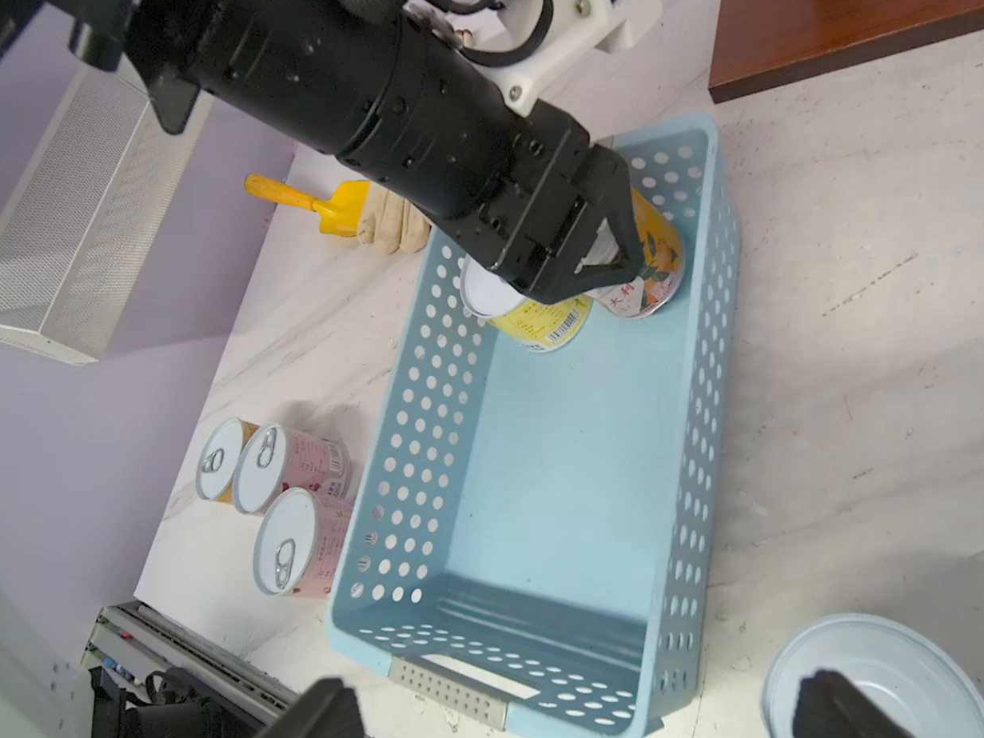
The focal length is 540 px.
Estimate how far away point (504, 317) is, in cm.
35.8
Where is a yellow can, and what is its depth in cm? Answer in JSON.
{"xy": [540, 325], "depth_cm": 37.1}
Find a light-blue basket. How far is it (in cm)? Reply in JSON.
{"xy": [524, 562], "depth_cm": 35.7}
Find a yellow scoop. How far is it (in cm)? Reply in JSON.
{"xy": [343, 209], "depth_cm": 62.9}
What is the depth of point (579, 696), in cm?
25.6
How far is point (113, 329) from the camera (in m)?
0.551
